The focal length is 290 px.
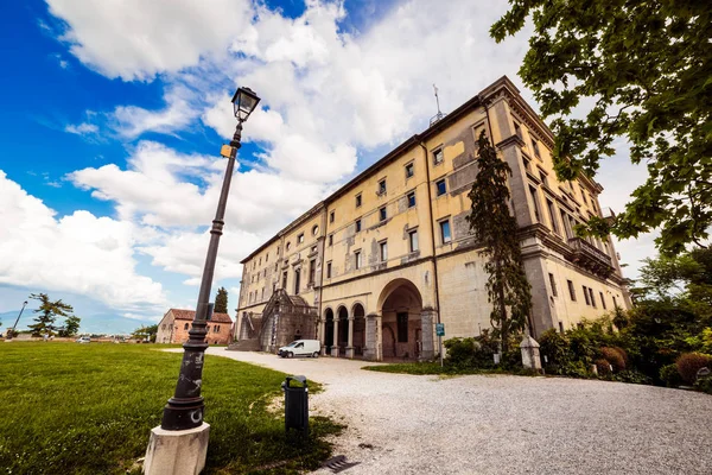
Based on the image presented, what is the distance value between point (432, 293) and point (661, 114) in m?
15.4

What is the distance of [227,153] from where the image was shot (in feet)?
16.3

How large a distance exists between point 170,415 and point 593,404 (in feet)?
27.7

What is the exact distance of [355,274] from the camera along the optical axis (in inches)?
974

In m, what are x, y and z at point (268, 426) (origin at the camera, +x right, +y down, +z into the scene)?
(-1.49, 3.23, 4.89)

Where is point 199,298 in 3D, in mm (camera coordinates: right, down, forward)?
(-2253, 882, 4129)

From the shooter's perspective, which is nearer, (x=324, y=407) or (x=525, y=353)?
(x=324, y=407)

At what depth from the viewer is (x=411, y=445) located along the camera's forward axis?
176 inches

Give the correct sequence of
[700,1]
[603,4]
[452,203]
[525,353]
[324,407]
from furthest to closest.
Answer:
[452,203], [525,353], [324,407], [603,4], [700,1]

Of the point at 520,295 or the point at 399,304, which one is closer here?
the point at 520,295

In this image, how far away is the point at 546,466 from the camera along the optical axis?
145 inches

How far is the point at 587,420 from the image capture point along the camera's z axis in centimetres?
538

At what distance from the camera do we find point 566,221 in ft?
64.1

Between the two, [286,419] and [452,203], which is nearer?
[286,419]

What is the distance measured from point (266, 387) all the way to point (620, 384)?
11.2 metres

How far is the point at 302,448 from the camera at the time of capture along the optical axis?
4.18m

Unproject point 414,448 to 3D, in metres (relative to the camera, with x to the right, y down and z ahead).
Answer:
(0.90, 3.21, 4.36)

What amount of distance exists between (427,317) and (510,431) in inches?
499

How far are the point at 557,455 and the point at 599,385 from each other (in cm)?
706

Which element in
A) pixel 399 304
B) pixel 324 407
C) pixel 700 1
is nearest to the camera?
pixel 700 1

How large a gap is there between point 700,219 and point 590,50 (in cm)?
333

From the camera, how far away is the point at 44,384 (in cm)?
713

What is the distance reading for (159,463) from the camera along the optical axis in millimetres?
3143
